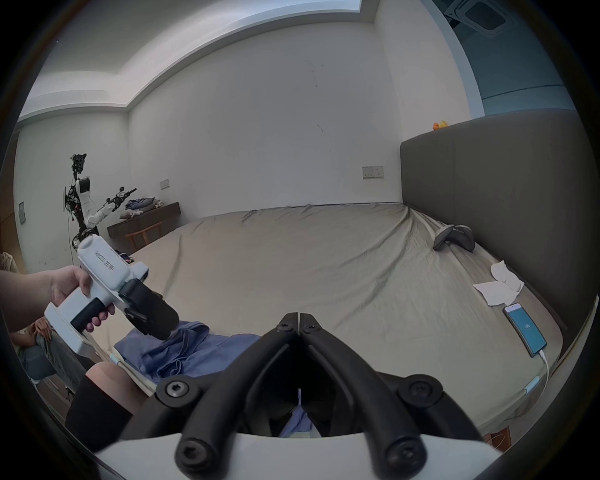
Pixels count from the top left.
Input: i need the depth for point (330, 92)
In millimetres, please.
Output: 1098 mm
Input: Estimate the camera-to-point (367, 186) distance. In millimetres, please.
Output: 1354 mm
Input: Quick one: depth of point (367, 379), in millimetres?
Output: 47 mm
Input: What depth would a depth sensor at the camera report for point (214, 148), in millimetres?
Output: 1406 mm
